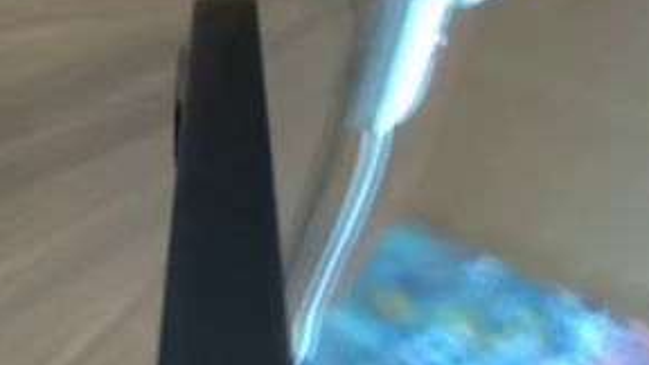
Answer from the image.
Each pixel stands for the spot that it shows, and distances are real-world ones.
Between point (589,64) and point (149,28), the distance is 69.4cm.
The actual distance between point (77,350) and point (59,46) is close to 12.4cm.
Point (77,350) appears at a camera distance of 25.1cm.
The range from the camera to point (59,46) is 17.3cm.
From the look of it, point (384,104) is 48.0cm from the camera.
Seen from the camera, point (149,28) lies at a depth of 21.0cm.
